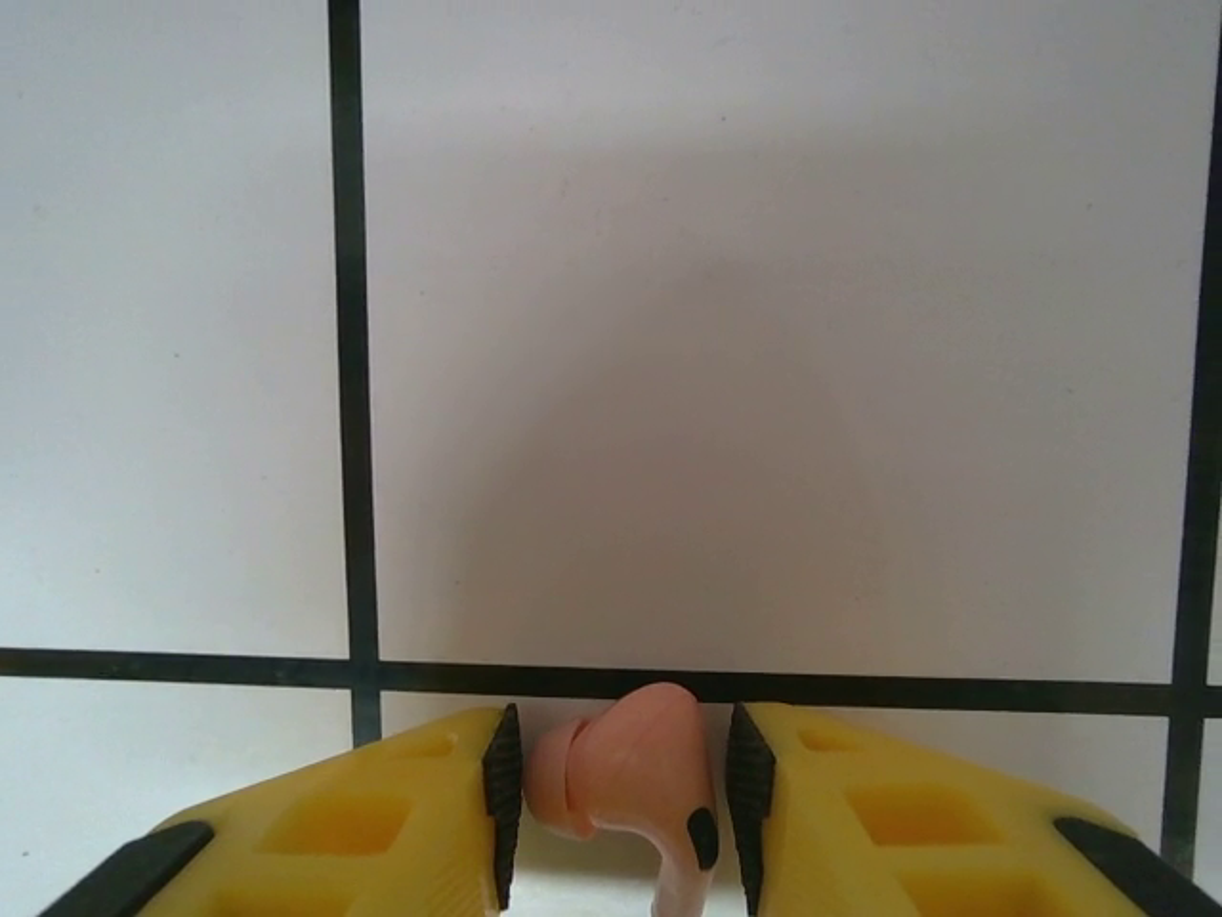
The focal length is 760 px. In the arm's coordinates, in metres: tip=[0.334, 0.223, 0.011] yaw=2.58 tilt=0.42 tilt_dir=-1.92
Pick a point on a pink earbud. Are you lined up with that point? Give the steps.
Pink earbud: at (631, 765)
Spot straight below the gripper: (627, 744)
Offset right in the image ≈ 0.002 m
Offset up in the image ≈ 0.001 m
Image right, in the arm's axes = (cos(yaw), sin(yaw)) = (cos(2.58), sin(2.58)) = (-0.846, 0.533)
Image up, in the arm's axes = (-sin(yaw), cos(yaw)) = (-0.533, -0.846)
Move = offset right · image right + offset up · image up = 0.002 · (-0.846, 0.533) + 0.001 · (-0.533, -0.846) = (-0.002, 0.000) m
Target = tip + move = (0.334, 0.223) + (-0.002, 0.000) = (0.332, 0.223) m
Distance to move = √((-0.002)² + 0.000²) = 0.002 m
Lined up (within 0.02 m)? 0.002 < 0.02, so yes
